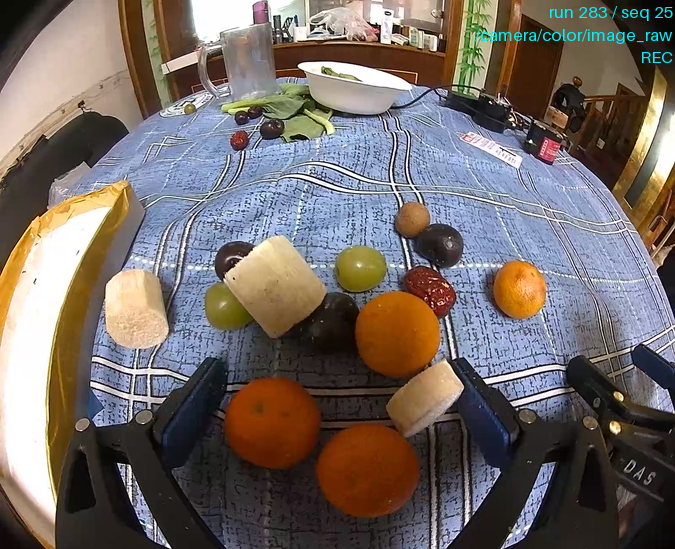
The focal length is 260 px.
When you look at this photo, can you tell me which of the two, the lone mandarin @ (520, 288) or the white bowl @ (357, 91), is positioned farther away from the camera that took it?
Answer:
the white bowl
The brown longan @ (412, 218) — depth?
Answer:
0.146 m
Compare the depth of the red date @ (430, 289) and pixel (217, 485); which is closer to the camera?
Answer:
pixel (217, 485)
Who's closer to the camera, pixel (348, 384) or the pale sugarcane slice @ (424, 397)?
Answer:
the pale sugarcane slice @ (424, 397)
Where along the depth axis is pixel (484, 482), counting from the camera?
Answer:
0.077 m
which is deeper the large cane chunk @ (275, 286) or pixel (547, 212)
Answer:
pixel (547, 212)
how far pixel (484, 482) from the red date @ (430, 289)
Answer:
0.098 m
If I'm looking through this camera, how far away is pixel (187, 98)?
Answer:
0.405 m
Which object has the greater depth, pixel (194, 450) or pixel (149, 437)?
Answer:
pixel (194, 450)
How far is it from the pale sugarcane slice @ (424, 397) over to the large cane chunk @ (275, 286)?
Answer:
0.068 m
